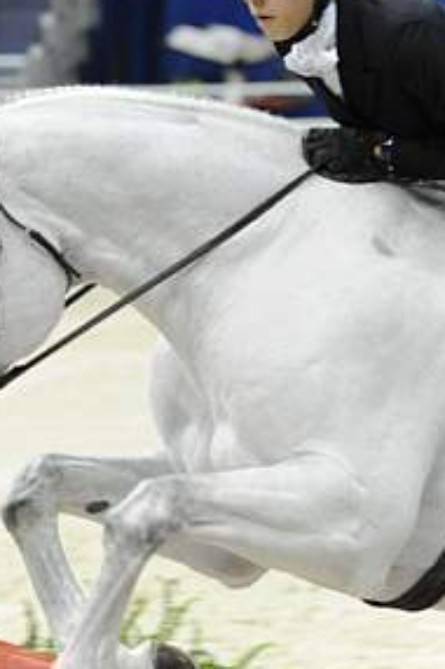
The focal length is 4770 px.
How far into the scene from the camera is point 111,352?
67.0 feet

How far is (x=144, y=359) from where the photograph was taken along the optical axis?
20.0 m

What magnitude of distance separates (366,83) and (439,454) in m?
0.48

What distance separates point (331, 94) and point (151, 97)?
1.03 feet

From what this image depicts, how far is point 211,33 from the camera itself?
28533 mm

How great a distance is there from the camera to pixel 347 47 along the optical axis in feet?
18.5

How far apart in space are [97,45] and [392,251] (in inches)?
968

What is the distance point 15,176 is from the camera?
588 centimetres

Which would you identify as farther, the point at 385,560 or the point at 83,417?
the point at 83,417

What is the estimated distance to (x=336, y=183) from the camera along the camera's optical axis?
19.8 feet

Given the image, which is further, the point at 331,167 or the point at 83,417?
the point at 83,417

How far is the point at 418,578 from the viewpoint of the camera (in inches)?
230

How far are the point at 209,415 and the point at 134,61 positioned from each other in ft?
82.6

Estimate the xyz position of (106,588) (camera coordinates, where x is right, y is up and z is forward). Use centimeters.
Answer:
(-13, -30, 555)

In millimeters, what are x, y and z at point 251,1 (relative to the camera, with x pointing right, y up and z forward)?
(36, 407, 5805)

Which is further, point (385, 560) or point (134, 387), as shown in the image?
point (134, 387)

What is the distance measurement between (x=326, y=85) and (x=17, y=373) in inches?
20.8

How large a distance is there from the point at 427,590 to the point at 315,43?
69 centimetres

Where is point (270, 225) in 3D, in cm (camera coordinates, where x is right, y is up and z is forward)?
(6, 14, 598)

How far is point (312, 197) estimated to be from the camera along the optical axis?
19.7ft

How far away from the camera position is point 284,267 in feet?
19.4
